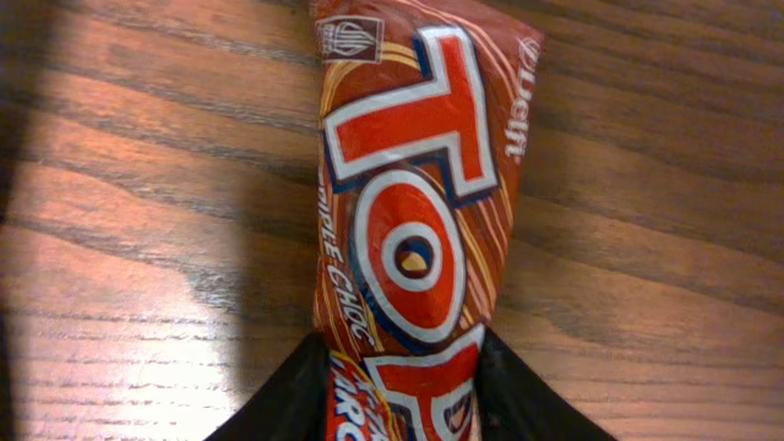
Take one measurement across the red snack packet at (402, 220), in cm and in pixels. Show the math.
Physical span ≈ 3.9 cm
Edges: (320, 220), (512, 220)
Span in the image = 512 − 320 = 192 px
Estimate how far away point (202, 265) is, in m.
0.093
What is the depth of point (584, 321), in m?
0.108
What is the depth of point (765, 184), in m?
0.111
